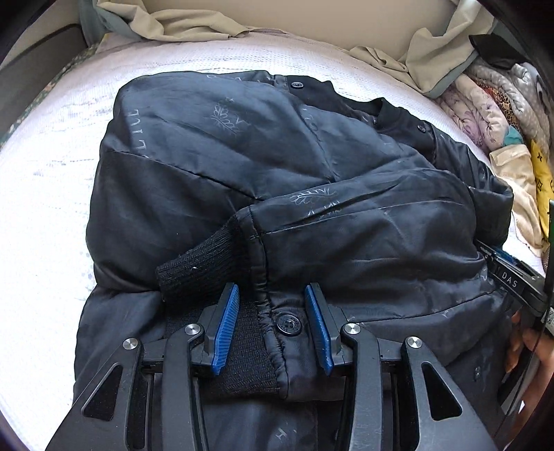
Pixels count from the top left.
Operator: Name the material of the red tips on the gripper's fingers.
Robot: The tips are blue, not red; material unclear.
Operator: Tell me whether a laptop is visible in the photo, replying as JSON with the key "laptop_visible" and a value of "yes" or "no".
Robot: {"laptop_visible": "no"}
Operator: How far off is the surface at (332, 101) from the snap button at (289, 324)?
Robot: 0.23 meters
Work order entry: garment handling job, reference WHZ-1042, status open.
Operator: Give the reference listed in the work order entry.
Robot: WHZ-1042
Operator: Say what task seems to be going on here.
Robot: folding a jacket
